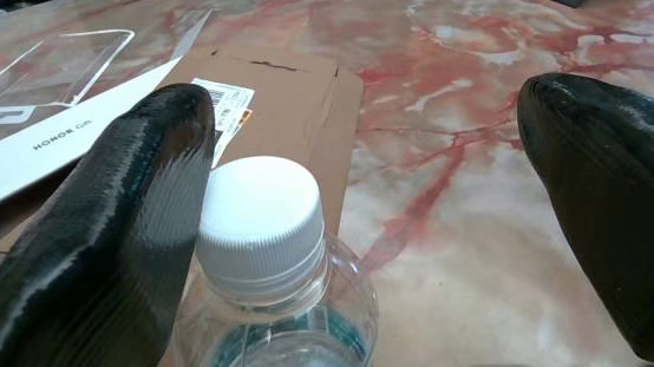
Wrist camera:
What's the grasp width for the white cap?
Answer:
2.5 centimeters
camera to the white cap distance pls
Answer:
9.2 centimeters
